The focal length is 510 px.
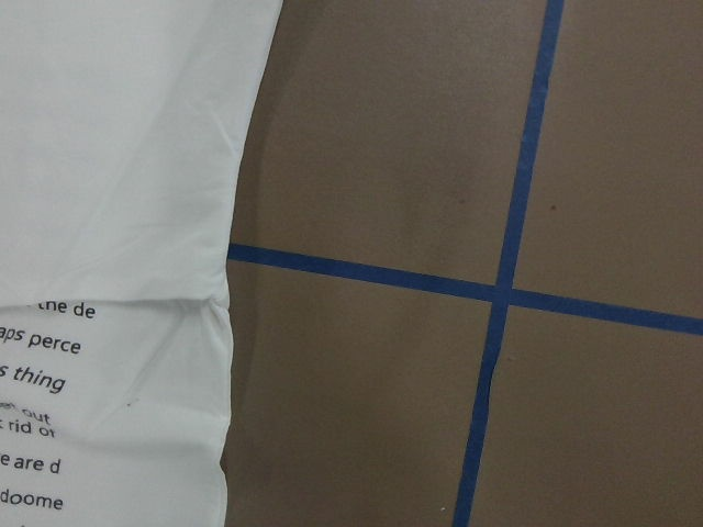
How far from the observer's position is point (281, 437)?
1.019ft

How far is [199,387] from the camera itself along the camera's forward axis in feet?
1.00

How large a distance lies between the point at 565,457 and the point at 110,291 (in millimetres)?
293

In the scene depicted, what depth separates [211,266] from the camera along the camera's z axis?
298 mm

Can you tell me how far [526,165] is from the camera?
304mm

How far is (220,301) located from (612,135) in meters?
0.25

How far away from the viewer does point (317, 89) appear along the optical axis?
30.4 centimetres

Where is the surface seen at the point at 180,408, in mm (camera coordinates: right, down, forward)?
(-104, 89, 306)

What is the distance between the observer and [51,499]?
0.31m

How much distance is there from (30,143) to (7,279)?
0.272ft

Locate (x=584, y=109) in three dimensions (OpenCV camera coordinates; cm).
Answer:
(13.8, -9.1, 30.3)

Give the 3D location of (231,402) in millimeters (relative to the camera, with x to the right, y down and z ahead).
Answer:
(-74, 86, 311)

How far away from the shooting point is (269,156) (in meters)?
0.30

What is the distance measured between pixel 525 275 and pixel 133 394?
0.806ft

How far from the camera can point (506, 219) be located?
305mm

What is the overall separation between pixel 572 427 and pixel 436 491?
0.09 metres

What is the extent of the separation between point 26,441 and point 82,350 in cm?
6.7

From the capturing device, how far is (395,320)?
30.8cm
